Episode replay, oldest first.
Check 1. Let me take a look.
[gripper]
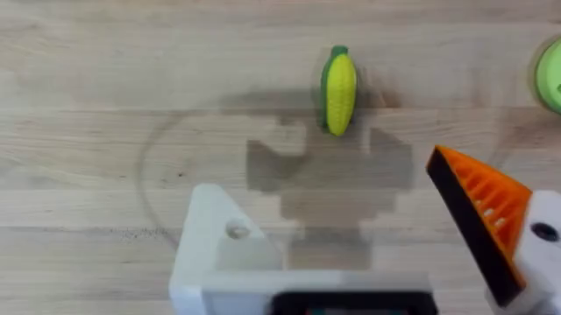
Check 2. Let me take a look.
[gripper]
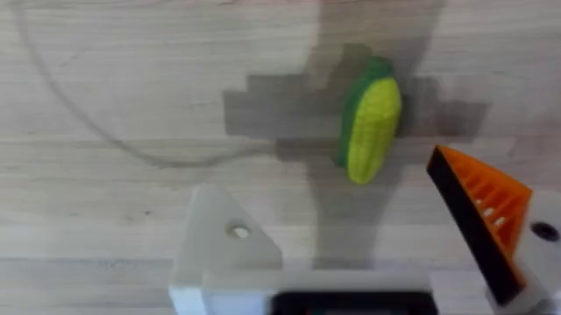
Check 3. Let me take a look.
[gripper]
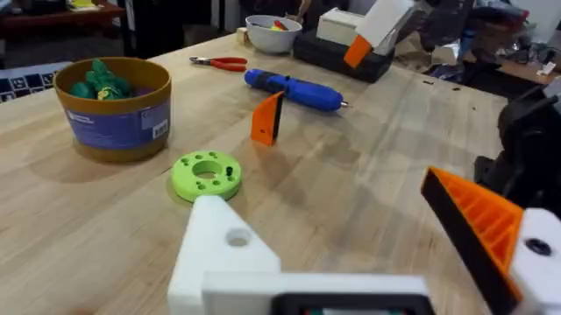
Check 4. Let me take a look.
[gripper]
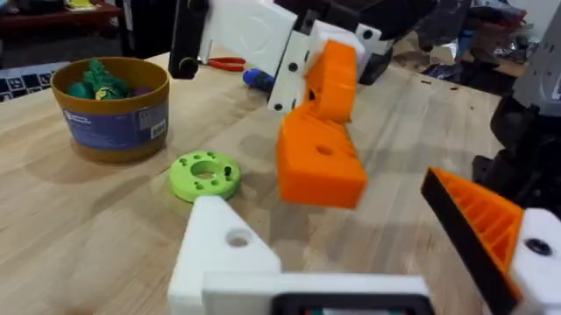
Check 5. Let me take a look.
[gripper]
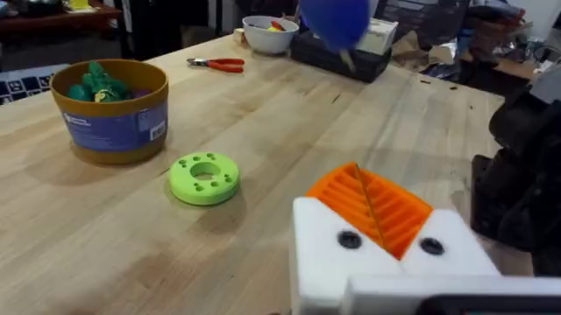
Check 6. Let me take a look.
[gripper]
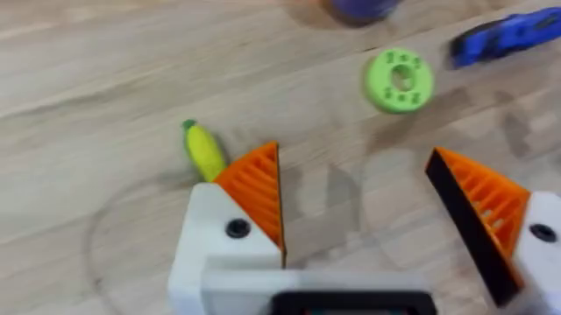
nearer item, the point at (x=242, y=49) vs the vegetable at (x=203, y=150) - The vegetable at (x=203, y=150)
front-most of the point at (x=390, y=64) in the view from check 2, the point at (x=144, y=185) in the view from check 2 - The point at (x=390, y=64) in the view from check 2
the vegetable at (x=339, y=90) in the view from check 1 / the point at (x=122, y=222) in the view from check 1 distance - 289 mm
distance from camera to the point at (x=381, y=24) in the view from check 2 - 193 mm
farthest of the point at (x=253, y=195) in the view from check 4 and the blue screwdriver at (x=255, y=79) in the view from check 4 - The blue screwdriver at (x=255, y=79) in the view from check 4
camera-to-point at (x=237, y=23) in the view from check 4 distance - 296 mm
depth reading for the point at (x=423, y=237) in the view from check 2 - 273 mm
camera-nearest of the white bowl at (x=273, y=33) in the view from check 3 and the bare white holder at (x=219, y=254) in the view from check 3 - The bare white holder
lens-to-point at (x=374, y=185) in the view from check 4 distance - 459 mm
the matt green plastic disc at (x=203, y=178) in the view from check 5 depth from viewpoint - 420 mm
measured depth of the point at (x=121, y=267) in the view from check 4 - 306 mm
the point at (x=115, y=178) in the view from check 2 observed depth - 255 mm
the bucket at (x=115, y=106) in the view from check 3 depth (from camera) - 365 mm
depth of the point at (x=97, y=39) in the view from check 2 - 207 mm
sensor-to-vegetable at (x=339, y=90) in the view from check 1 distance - 328 mm
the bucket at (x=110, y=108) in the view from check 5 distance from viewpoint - 364 mm
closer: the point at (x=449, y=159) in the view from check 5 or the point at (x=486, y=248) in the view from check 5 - The point at (x=486, y=248) in the view from check 5
